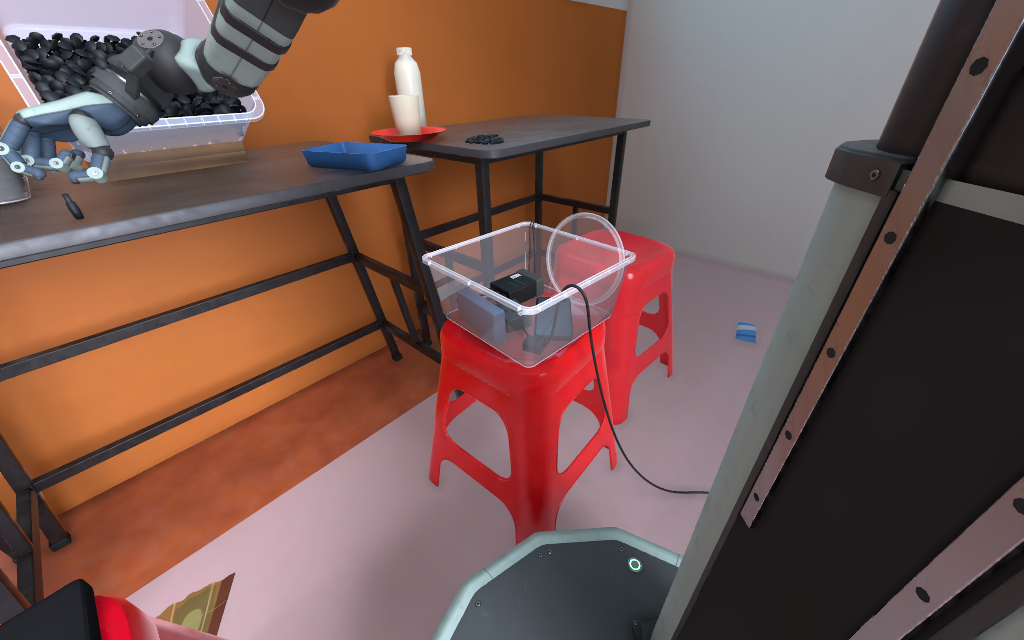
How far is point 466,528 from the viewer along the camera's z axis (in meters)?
0.896

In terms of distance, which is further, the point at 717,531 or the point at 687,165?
the point at 687,165

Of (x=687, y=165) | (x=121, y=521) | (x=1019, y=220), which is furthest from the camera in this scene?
(x=687, y=165)

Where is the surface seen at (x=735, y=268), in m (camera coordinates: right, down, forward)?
(1.184, -0.273, 2.047)

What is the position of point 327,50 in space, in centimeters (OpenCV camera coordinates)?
(-49.2, -71.9, 103.0)

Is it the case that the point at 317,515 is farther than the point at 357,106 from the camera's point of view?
No

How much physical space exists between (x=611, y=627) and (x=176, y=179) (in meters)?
0.963

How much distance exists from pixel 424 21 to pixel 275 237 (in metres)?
0.803

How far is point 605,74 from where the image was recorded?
1.967 metres

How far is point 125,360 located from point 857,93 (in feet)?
8.391

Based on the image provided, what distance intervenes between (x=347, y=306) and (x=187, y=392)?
0.489 m

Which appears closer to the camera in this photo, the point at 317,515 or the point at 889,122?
the point at 889,122

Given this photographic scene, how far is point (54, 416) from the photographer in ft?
2.884

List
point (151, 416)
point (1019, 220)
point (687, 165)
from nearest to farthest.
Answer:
1. point (1019, 220)
2. point (151, 416)
3. point (687, 165)

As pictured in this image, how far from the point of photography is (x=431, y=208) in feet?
4.769

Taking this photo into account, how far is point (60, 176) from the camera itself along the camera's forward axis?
69.0 centimetres

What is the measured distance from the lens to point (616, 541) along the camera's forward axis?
0.622 metres

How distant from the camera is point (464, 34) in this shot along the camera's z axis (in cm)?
131.0

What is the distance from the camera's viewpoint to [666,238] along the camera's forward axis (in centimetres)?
226.0

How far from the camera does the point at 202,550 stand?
866mm

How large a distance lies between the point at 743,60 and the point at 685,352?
134.2cm

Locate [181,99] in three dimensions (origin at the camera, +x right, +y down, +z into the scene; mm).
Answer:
(-565, -377, 660)

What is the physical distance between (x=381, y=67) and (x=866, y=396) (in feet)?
4.471
